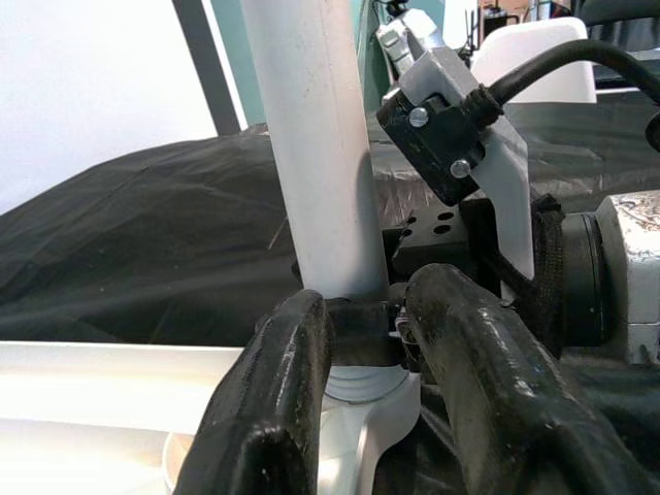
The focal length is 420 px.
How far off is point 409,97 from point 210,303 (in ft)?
0.722

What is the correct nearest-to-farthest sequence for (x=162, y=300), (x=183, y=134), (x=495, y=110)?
(x=495, y=110)
(x=162, y=300)
(x=183, y=134)

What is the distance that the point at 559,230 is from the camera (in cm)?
13.8

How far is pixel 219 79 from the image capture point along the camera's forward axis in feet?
2.735

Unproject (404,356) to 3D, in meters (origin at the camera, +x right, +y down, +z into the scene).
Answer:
(0.023, 0.037, 0.142)

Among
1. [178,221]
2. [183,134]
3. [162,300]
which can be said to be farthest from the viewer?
[183,134]

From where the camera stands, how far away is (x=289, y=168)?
0.478 ft

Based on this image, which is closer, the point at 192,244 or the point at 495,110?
the point at 495,110

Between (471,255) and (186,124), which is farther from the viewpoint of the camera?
(186,124)

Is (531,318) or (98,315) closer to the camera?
(531,318)

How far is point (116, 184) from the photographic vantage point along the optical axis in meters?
0.573

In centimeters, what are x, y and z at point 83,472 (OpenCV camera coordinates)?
(-12.4, 11.0, 20.1)

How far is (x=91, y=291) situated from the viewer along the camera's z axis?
0.345 m

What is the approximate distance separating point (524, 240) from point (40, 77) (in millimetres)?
663

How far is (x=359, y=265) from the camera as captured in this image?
0.155m

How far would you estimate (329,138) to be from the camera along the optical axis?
138 mm

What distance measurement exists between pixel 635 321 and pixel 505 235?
0.046 metres

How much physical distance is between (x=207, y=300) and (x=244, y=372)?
0.246m

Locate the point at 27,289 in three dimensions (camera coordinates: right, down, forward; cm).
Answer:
(-28.1, 3.8, 37.2)

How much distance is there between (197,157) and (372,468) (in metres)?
0.527

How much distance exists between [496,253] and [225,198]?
14.06 inches

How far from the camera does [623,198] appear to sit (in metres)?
0.135

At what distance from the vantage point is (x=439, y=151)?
12.6 centimetres
